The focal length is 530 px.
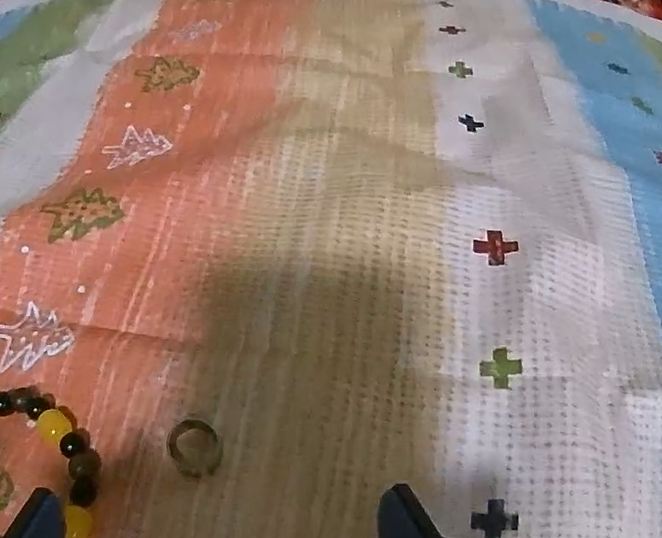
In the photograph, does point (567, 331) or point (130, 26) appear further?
point (130, 26)

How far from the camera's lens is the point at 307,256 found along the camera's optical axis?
22.2cm

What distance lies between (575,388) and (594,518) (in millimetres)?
49

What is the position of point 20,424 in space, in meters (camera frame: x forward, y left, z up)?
(0.171, 0.119, -0.058)

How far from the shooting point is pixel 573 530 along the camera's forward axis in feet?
0.488

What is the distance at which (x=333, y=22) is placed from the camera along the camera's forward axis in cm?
37.1

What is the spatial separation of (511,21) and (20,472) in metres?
0.457

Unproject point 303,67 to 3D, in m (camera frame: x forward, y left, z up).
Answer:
(0.328, 0.013, 0.132)

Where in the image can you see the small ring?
[196, 447]

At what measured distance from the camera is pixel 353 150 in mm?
268

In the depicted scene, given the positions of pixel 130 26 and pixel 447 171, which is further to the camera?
pixel 130 26

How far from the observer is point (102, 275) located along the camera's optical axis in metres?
0.219

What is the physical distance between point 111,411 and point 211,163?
0.132m

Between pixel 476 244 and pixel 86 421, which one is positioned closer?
pixel 86 421

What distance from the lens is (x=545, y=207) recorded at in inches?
9.52

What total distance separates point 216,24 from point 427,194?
9.09 inches

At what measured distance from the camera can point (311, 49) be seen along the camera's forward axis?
0.343 metres

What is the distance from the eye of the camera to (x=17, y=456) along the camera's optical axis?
0.162 metres
